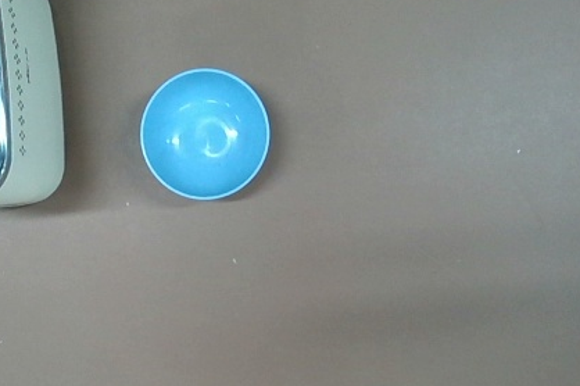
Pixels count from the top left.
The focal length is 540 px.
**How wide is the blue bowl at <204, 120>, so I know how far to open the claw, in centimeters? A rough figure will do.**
14 centimeters.

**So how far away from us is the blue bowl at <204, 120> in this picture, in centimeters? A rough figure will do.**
60 centimeters.

